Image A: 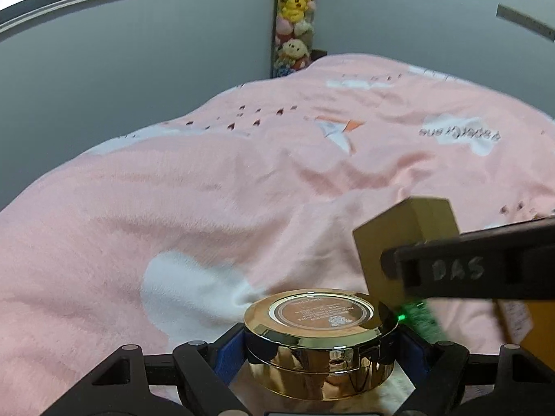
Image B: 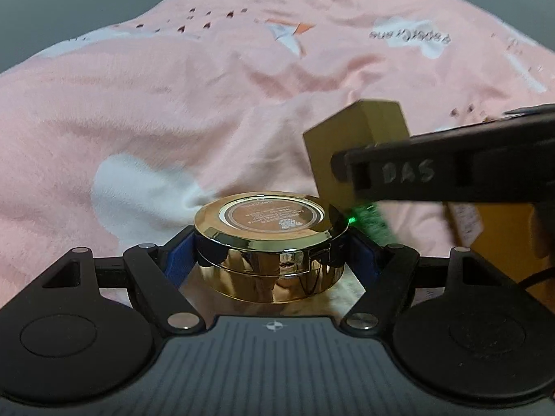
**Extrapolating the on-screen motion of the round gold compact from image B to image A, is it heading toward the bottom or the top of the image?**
The bottom

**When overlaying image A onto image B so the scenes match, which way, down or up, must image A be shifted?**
Up

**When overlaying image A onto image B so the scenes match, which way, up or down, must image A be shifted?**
Up

